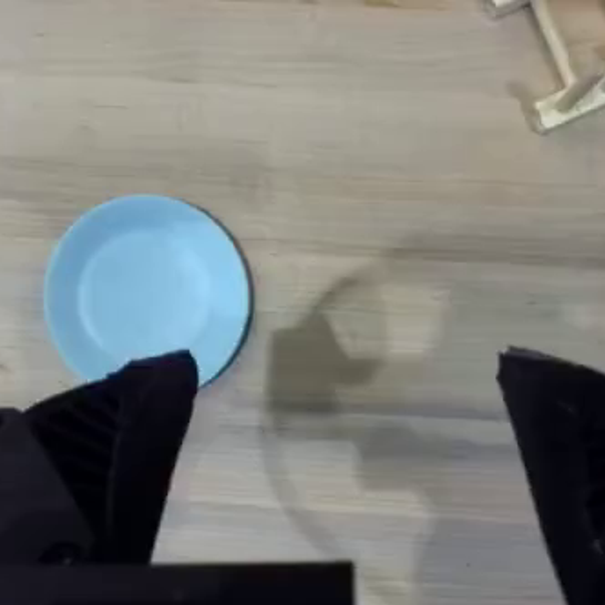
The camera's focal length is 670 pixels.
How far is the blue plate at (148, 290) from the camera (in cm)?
37.5
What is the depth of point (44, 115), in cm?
37.4
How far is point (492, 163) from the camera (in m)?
0.367
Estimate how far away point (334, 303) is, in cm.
37.4
